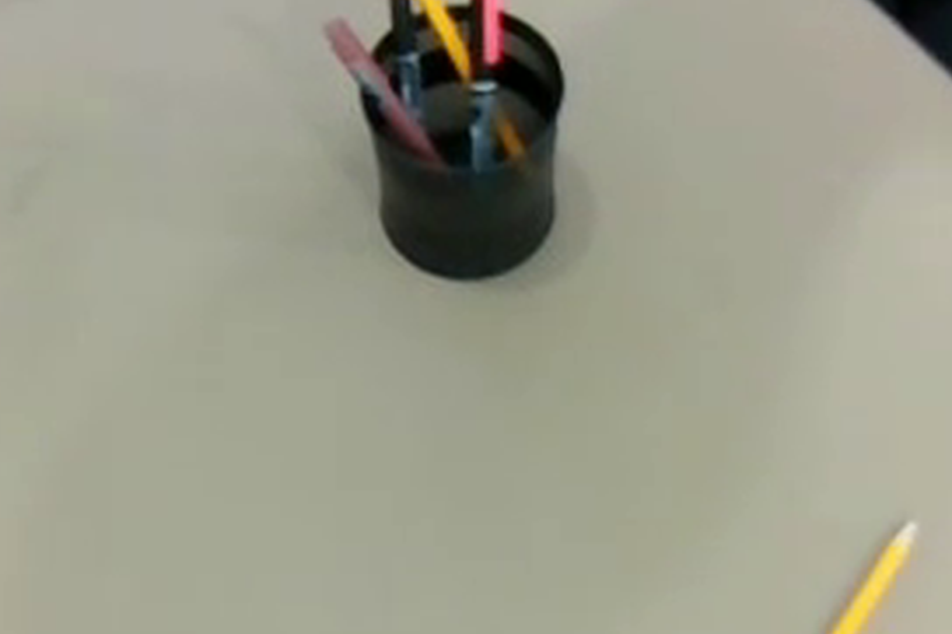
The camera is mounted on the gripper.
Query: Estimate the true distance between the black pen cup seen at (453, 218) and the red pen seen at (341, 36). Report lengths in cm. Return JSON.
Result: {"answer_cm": 9.0}
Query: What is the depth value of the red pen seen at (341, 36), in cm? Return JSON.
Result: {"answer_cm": 49.4}
